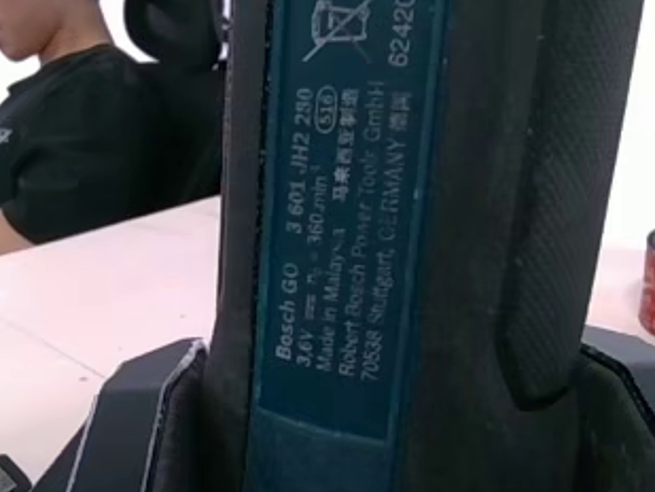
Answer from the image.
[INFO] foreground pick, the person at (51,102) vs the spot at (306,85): The spot at (306,85).
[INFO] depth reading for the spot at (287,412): 2.8 in.
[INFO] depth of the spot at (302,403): 2.7 in.
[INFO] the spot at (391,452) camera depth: 2.7 in.
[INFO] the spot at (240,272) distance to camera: 2.8 in.
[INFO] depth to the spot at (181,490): 2.8 in.
